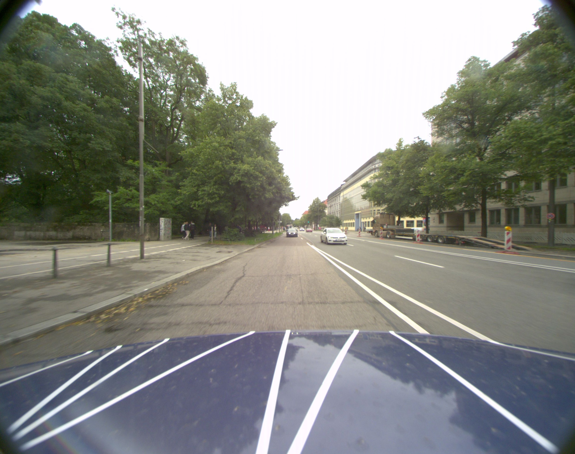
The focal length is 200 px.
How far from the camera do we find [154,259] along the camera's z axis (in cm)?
941

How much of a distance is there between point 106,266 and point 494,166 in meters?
24.7

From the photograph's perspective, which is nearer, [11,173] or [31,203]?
[11,173]

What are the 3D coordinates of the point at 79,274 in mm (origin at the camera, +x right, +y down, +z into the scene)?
(-6785, 1458, 6542)

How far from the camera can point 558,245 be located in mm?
5003

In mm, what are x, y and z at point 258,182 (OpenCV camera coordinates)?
(-2400, -3660, 15919)

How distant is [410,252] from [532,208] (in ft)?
72.8

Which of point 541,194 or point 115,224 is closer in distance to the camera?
point 115,224

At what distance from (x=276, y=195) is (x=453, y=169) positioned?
16422mm

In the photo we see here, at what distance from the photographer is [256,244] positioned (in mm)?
16944

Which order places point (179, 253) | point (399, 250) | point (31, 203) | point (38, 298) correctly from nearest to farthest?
1. point (38, 298)
2. point (179, 253)
3. point (399, 250)
4. point (31, 203)

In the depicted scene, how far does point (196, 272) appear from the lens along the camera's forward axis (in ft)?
23.1

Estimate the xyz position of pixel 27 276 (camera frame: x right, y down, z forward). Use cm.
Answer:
(-780, 142, 604)

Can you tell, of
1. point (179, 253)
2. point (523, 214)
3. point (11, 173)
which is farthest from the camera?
point (523, 214)

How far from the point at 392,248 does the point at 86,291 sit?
48.8 ft

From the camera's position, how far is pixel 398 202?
1090 inches

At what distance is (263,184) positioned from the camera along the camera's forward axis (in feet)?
54.5

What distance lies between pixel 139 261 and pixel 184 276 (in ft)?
11.9

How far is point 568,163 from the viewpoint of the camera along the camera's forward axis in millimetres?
11305

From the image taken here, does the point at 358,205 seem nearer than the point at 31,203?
No

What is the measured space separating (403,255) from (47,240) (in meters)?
26.2

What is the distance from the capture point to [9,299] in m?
4.34

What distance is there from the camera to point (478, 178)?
16386mm
